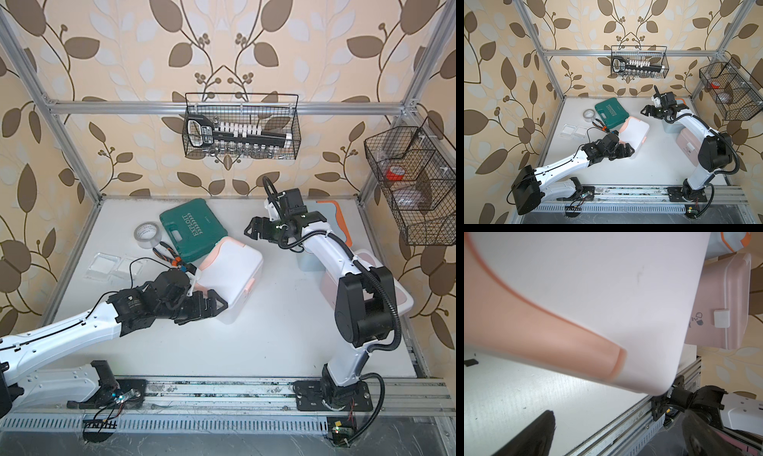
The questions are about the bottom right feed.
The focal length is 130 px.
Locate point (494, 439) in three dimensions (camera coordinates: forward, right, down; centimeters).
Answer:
(16.0, -14.1, 10.6)

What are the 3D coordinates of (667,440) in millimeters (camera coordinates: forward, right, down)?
(442, 186, 312)

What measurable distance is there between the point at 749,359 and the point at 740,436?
298 millimetres

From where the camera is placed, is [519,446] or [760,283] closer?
[519,446]

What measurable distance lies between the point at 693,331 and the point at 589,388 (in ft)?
1.167

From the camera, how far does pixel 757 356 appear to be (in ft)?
1.524

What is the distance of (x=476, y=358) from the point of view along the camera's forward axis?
14.5 centimetres

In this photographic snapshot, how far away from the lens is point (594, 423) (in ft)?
0.821

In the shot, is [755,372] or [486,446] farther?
[755,372]

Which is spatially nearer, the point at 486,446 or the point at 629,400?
the point at 486,446

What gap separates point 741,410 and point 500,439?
1.379 ft

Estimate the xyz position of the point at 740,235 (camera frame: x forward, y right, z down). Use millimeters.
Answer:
(240, 246, -197)

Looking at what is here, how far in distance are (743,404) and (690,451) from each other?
31.0 cm

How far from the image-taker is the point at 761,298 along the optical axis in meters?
0.433

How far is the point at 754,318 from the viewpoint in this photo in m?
0.454

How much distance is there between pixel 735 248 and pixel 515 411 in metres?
0.488

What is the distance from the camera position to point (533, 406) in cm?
18.2

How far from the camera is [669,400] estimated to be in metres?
0.395

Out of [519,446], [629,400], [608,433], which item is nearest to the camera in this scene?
[519,446]

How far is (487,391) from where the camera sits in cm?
15.2

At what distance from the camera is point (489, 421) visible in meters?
0.156

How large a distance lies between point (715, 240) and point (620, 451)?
18.28 inches

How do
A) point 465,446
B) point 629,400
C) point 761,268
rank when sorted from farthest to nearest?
point 761,268
point 629,400
point 465,446
